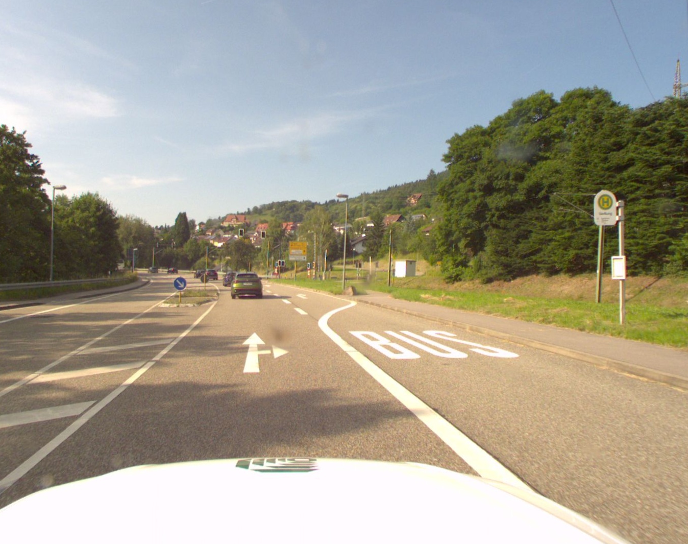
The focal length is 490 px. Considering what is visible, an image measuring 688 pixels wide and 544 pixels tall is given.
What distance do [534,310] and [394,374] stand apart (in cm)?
981

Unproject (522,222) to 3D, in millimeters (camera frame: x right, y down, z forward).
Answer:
(16811, -4737, 51301)

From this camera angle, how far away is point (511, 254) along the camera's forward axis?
169ft

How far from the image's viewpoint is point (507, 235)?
52.5 meters

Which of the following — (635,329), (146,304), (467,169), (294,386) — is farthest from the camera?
(467,169)

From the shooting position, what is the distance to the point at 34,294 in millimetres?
25777

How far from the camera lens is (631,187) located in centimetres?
4037

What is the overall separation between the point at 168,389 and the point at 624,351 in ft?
26.0

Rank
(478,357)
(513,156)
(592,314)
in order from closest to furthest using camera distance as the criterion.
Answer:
(478,357), (592,314), (513,156)

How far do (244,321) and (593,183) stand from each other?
37.0 meters

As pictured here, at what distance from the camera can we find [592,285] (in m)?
42.3

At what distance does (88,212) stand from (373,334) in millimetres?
53823

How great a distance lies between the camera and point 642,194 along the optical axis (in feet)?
127

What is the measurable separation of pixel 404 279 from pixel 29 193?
49.2 meters

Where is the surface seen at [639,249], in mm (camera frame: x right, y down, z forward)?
(20155, -1537, 38221)

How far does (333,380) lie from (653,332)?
742 centimetres

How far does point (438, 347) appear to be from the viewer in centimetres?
1057

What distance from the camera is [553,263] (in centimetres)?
4707

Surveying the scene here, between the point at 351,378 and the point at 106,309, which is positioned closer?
the point at 351,378

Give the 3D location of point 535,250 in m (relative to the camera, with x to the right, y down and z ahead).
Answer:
(16.97, -1.98, 48.40)

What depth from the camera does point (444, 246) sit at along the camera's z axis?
201ft

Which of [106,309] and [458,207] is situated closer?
[106,309]
